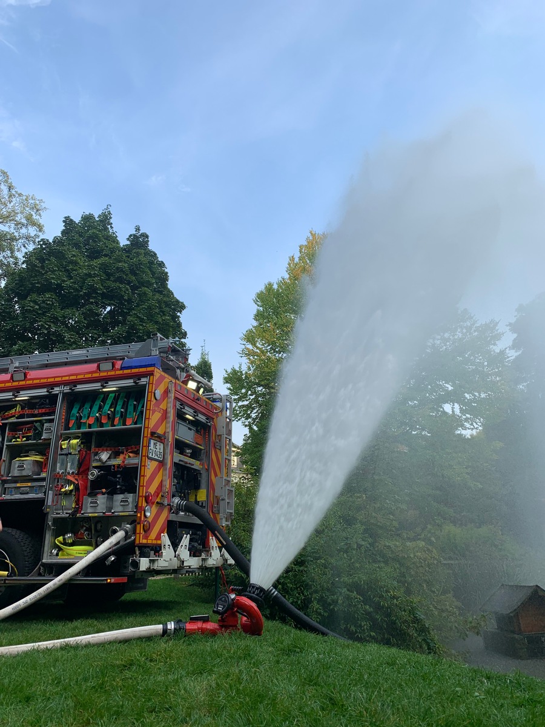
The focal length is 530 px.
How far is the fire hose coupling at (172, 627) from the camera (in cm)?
524.6
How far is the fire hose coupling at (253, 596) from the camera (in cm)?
538.7
